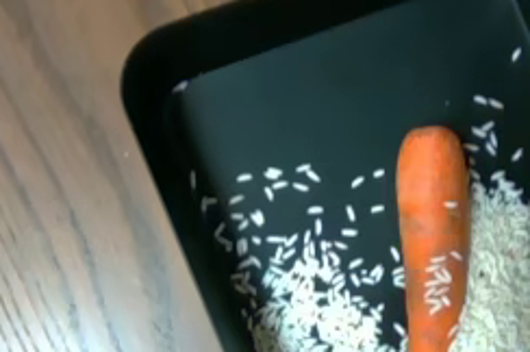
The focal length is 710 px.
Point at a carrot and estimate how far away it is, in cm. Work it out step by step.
Pixel: (435, 203)
Edge pixels: (407, 290), (463, 290)
Size in the image = 463 − 407 = 56 px
Actual size ≈ 2.3 cm
Depth = focal length × actual size / size in the image = 710 × 2.3 / 56 = 29.2 cm
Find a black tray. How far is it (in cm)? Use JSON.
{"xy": [285, 81], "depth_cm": 30.9}
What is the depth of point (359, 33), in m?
0.314
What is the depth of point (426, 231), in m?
0.290
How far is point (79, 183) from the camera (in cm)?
29.8
